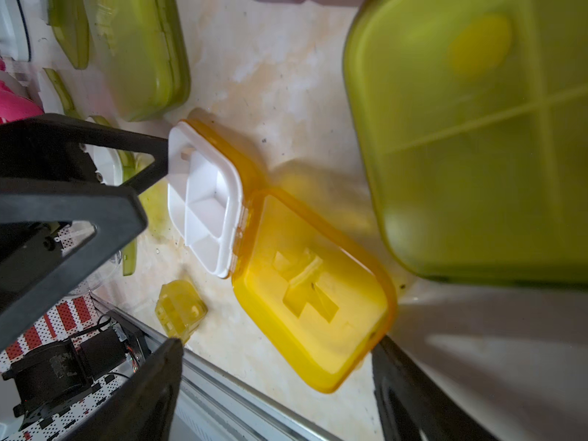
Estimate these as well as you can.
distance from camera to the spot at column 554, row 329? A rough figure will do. 7 centimeters
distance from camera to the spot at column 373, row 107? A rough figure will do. 7 centimeters
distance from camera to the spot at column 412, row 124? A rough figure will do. 6 centimeters
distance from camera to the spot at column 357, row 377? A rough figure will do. 12 centimeters
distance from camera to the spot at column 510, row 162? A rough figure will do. 5 centimeters
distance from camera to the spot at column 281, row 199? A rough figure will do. 11 centimeters
